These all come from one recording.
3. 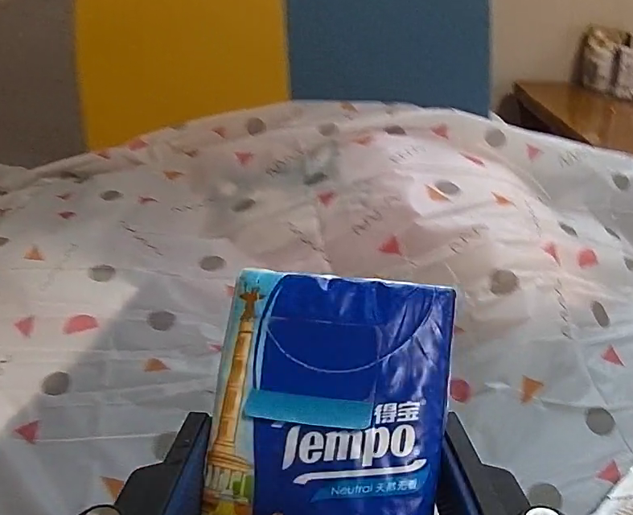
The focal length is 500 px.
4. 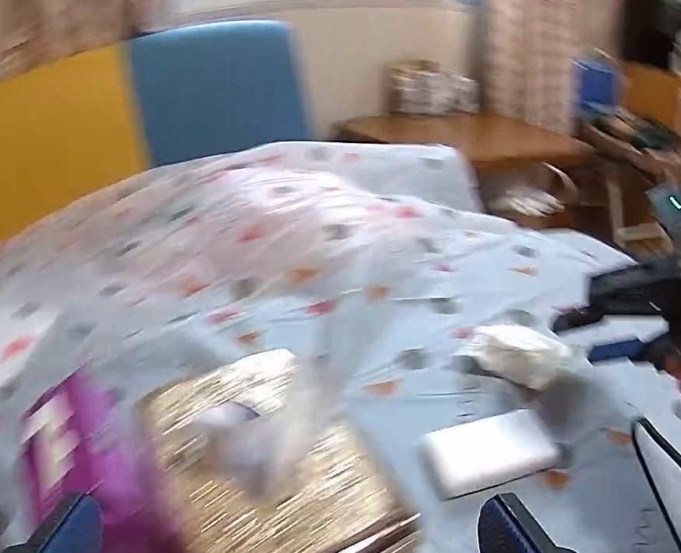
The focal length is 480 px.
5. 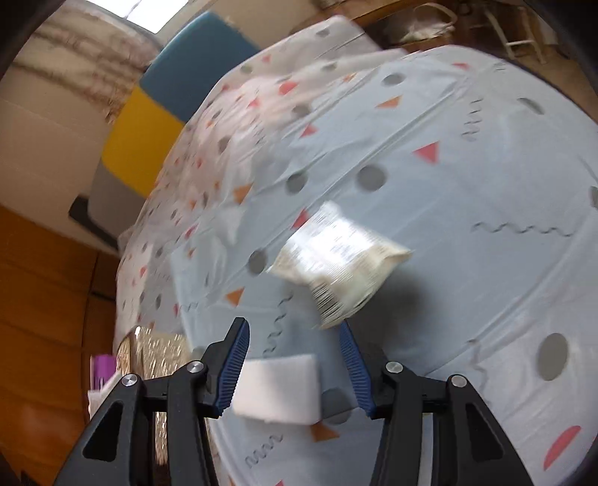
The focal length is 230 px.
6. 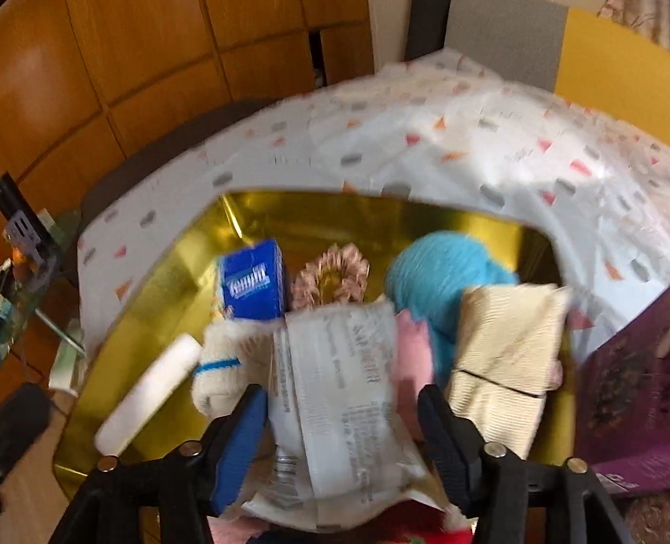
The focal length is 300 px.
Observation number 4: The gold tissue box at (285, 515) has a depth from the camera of 0.206 meters.
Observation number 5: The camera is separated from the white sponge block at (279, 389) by 0.167 meters.
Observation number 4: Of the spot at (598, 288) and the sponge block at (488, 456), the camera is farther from the sponge block at (488, 456).
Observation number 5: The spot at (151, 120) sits 0.610 meters from the camera.
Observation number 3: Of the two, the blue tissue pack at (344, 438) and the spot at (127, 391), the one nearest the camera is the blue tissue pack at (344, 438).
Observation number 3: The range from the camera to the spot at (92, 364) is 0.444 meters.
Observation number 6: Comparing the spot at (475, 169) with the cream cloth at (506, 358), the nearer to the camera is the cream cloth at (506, 358).
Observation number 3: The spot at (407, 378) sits 0.097 meters from the camera.
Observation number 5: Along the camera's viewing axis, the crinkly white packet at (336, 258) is 0.154 meters out.
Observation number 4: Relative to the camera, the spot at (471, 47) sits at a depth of 1.496 meters.
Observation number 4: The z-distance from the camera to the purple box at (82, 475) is 0.183 meters.
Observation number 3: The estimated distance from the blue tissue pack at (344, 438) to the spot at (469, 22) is 0.891 meters.
